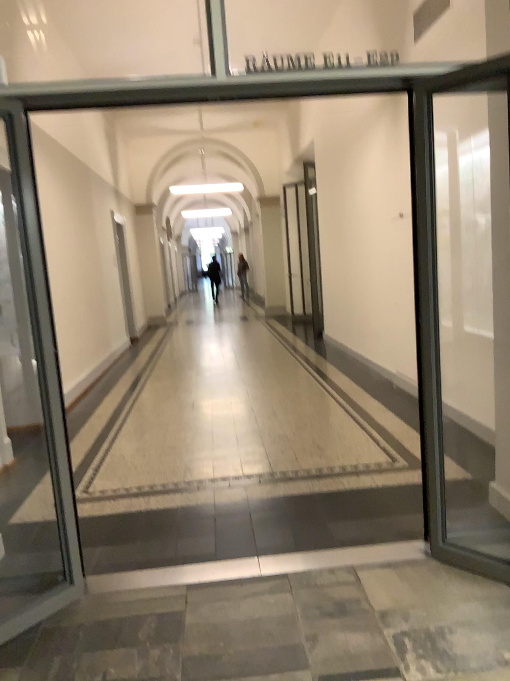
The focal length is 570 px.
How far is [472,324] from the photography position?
4.32 meters

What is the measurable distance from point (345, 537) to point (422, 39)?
13.1 feet

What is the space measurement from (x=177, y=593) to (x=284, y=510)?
89 cm

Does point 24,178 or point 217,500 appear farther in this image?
point 217,500

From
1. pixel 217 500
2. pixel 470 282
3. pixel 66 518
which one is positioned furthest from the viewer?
pixel 470 282

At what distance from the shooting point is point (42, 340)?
2.36 metres

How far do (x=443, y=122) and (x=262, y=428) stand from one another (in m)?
2.75

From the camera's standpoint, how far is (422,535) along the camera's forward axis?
2670 millimetres

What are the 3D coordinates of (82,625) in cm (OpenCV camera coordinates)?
(-70, 116, 230)

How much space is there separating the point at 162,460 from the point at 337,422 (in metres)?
1.49

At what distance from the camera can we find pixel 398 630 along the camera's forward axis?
2.13 m

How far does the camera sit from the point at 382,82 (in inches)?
94.3

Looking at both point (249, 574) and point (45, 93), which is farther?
point (249, 574)

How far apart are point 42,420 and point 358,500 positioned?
179 cm

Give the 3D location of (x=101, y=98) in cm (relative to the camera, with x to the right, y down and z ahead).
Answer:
(-66, -101, 240)

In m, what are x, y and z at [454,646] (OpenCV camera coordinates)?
(0.71, 1.10, 2.03)

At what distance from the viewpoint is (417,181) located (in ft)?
7.91

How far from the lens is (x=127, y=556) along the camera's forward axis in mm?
2818

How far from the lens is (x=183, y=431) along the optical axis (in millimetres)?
4781

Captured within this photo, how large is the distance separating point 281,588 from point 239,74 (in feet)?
7.21

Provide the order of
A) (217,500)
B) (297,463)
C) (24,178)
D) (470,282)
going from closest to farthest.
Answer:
(24,178) < (217,500) < (297,463) < (470,282)

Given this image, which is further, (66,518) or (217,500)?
(217,500)

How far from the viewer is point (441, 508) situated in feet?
8.48
